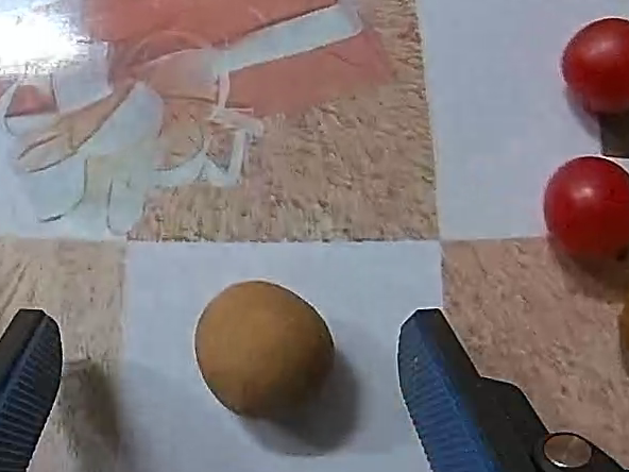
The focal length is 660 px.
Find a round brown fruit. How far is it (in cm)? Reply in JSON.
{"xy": [261, 349], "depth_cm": 10.9}
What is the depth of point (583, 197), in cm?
11.8
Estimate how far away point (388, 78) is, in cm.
14.7
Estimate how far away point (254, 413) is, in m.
0.113
